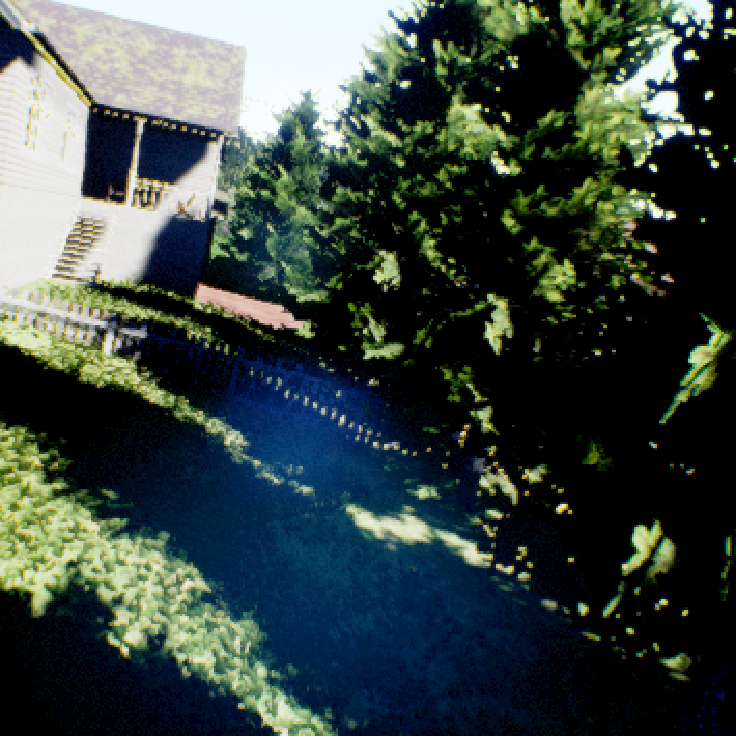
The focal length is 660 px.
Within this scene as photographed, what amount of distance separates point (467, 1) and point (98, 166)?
17147mm

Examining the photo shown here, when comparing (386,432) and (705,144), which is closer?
(705,144)

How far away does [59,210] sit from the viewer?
2051cm

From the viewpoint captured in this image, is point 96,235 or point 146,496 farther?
point 96,235

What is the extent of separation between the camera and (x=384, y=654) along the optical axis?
7.10 metres

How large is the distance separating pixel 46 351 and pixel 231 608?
7.88m

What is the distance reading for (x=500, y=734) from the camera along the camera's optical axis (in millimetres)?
6407

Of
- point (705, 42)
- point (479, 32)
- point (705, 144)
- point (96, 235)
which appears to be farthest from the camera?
point (96, 235)

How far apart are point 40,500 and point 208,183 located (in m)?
22.2

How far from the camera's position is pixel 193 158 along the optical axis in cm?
2634

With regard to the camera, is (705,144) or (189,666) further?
(705,144)

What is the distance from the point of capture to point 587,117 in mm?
10144

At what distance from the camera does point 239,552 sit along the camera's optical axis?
25.1 ft

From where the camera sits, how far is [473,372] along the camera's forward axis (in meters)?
10.2

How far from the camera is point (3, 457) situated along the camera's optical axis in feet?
24.0

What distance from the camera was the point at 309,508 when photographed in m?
10.0

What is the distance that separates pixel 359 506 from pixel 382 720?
488 centimetres

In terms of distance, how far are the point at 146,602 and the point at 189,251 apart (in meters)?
20.6

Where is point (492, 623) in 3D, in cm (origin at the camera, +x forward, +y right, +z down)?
(839, 143, 304)

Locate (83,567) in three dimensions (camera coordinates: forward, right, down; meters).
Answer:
(6.04, -2.68, 1.86)

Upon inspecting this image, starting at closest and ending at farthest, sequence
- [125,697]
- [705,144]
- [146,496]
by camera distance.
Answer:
[125,697], [705,144], [146,496]

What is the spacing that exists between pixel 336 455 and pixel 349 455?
331 millimetres

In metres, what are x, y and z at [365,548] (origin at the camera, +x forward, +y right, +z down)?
(9.33, -0.09, 2.46)
